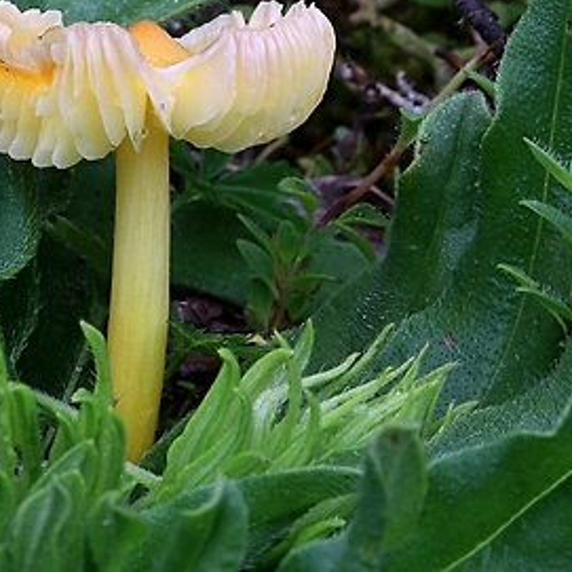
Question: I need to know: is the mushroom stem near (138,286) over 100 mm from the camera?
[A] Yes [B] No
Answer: A

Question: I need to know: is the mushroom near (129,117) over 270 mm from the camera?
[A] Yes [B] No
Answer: B

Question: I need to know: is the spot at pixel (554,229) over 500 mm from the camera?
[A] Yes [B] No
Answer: B

